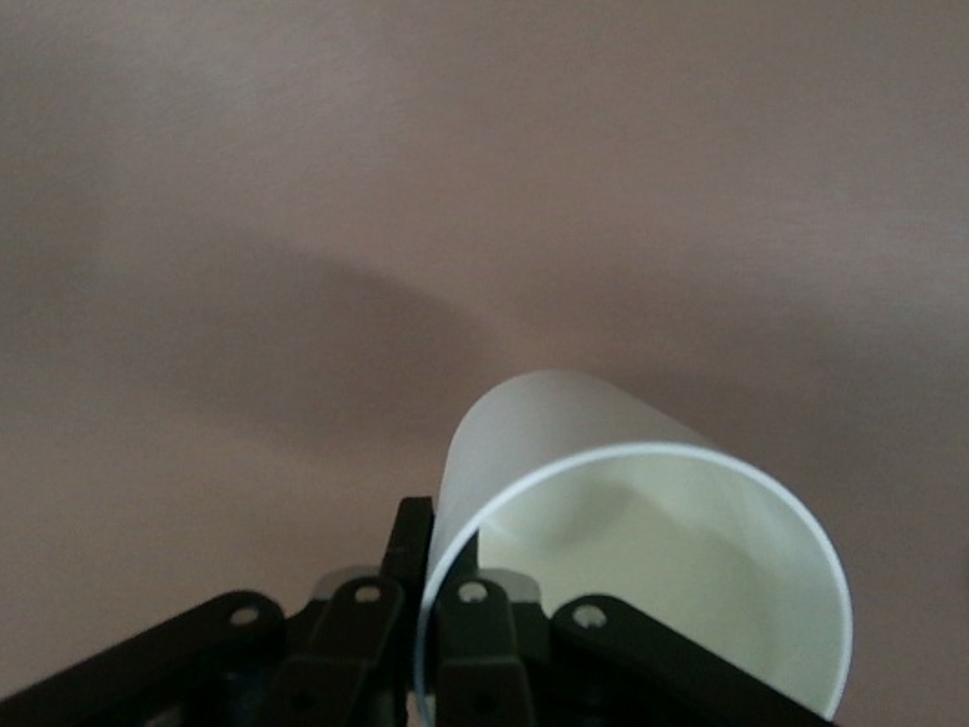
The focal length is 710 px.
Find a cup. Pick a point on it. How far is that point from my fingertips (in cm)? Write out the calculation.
Where the fingertips would meet: at (436, 564), depth ≈ 16.4 cm
Cup: at (587, 491), depth ≈ 21.9 cm
Ahead = object depth - fingertip depth = 21.9 - 16.4 = 5.5 cm
Right of the fingertips ≈ 4.3 cm
Down from the fingertips ≈ -0.2 cm
Straight-line distance = √(ahead² + right² + down²) = √(5.5² + 4.3² + (-0.2)²) = 7.0 cm
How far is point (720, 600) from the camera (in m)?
0.175
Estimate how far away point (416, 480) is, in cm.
28.2
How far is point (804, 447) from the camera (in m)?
0.276
